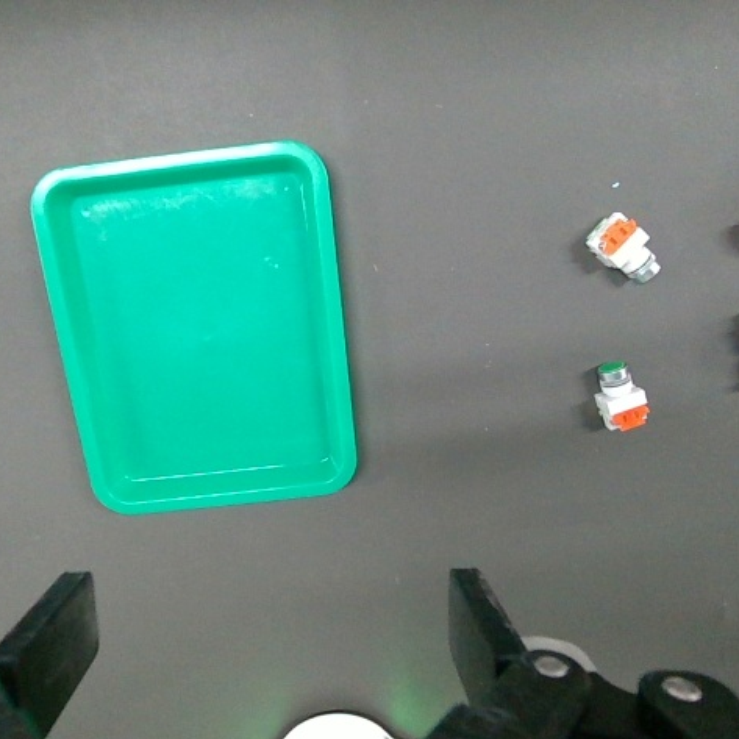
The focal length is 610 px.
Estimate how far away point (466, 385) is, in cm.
59.9
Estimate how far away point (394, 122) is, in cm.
53.6
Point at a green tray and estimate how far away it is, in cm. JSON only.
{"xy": [191, 274], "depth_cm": 56.9}
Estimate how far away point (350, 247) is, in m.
0.564
